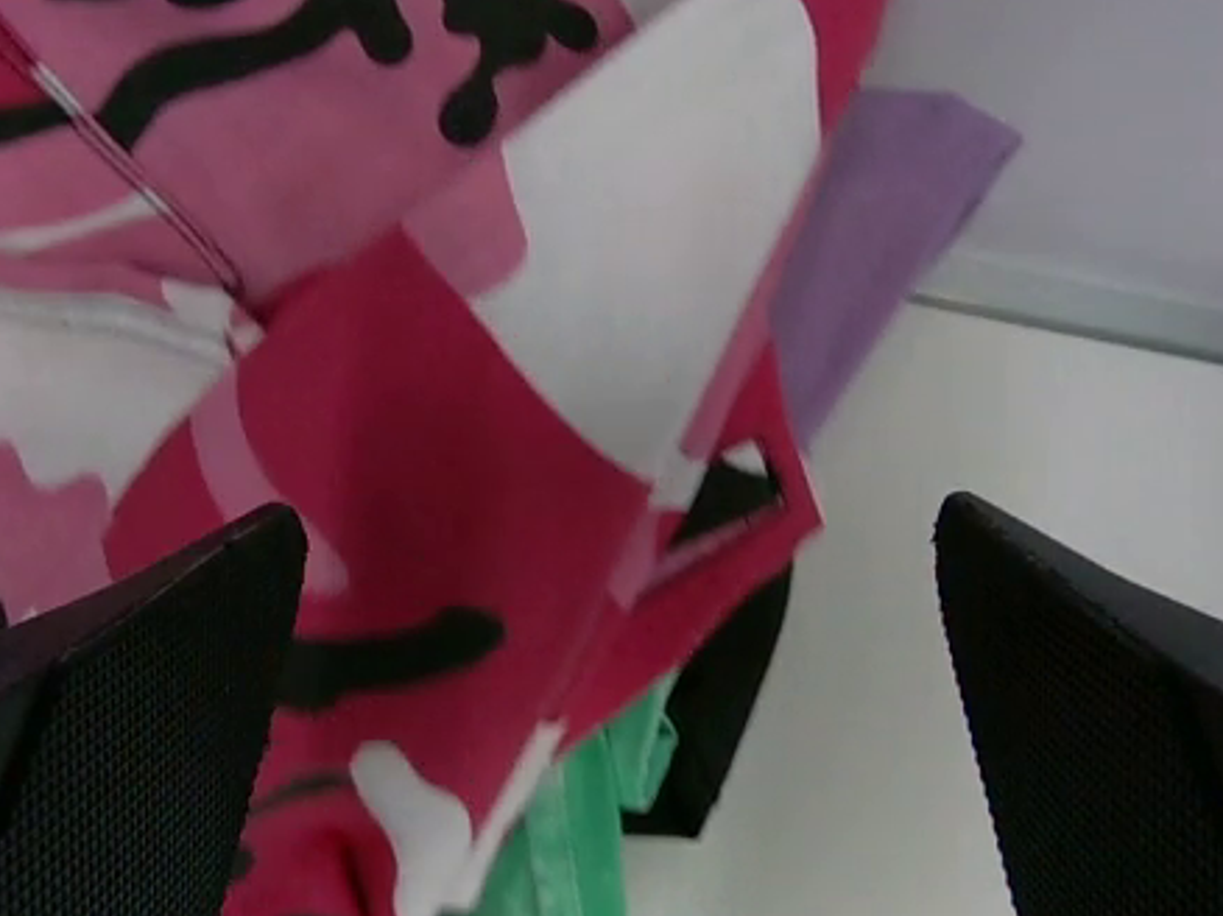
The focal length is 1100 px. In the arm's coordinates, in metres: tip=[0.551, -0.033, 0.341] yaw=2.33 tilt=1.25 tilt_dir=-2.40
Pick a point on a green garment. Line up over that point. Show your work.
Green garment: pixel (551, 914)
Spot straight below the gripper: (596, 586)
Offset right in the image ~ -0.008 m
Offset up in the image ~ -0.063 m
Image right, in the arm's axes = (cos(yaw), sin(yaw)) = (cos(2.33), sin(2.33)) = (-0.688, 0.725)
Image up, in the arm's axes = (-sin(yaw), cos(yaw)) = (-0.725, -0.688)
Move = offset right * image right + offset up * image up = -0.008 * (-0.688, 0.725) + (-0.063) * (-0.725, -0.688) = (0.051, 0.038) m
Target = tip + move = (0.551, -0.033) + (0.051, 0.038) = (0.602, 0.005) m
Length of the move = sqrt(0.051**2 + 0.038**2) = 0.064 m
Lined up already (within 0.02 m)? 0.064 >= 0.02, so no
